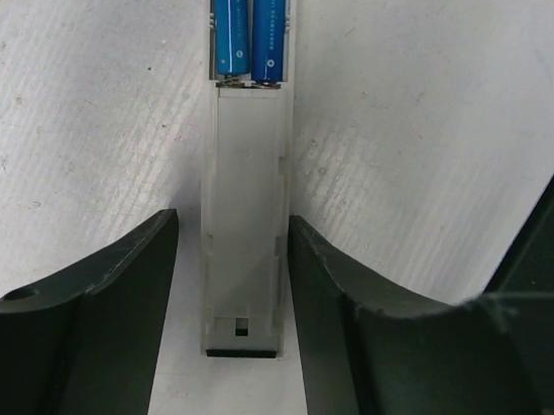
[INFO] finger-to-blue battery located at (x=231, y=54) gap: 6.2 cm.
